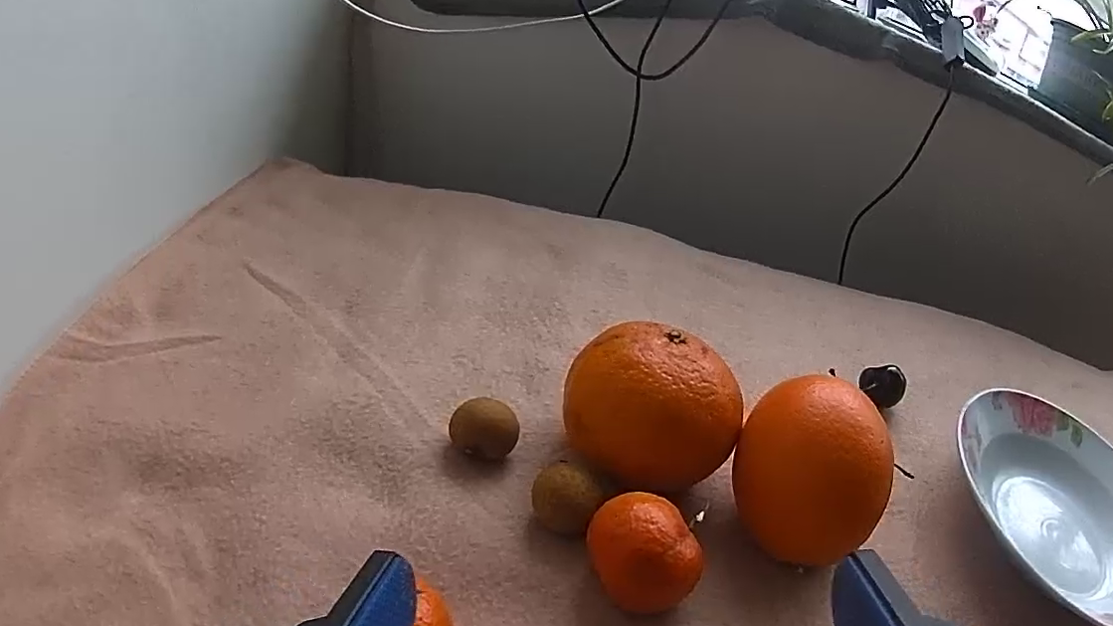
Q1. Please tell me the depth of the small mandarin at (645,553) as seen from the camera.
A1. 0.188 meters

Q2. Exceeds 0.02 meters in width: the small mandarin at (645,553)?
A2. yep

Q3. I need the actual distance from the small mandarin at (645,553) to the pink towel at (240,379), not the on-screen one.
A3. 0.197 meters

